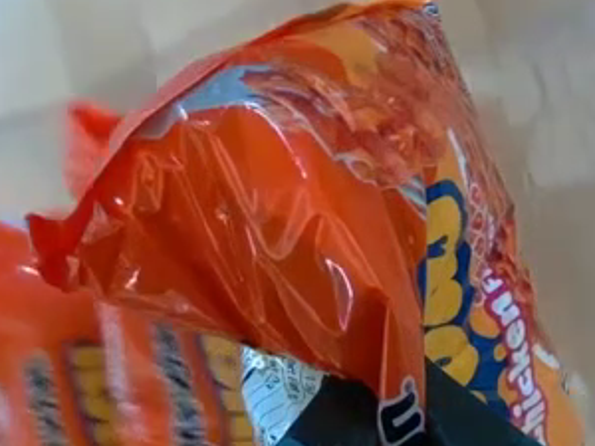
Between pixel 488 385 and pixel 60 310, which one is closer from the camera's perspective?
pixel 488 385

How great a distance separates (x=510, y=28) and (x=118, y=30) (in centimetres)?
17.8

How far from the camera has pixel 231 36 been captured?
28.4 centimetres

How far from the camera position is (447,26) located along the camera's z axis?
0.806 feet

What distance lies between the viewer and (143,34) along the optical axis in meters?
0.303

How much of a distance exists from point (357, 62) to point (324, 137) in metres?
0.023

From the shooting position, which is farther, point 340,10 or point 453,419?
point 340,10

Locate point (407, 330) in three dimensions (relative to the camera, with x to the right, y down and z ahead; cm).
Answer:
(1.5, 1.4, 8.5)

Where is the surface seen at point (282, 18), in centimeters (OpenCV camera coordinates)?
(-0.6, -8.5, 27.4)

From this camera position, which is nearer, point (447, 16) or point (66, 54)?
point (447, 16)

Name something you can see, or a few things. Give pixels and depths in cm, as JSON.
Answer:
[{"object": "orange noodle packet", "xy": [336, 280], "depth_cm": 8.6}]

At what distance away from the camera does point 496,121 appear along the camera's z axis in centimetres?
23.8

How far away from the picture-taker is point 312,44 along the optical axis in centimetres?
11.2

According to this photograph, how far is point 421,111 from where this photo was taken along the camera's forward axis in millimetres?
116

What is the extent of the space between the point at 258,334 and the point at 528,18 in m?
0.190

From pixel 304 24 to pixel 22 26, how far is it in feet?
0.859

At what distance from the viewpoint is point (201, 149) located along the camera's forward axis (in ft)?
0.305

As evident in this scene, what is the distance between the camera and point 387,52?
0.390 feet
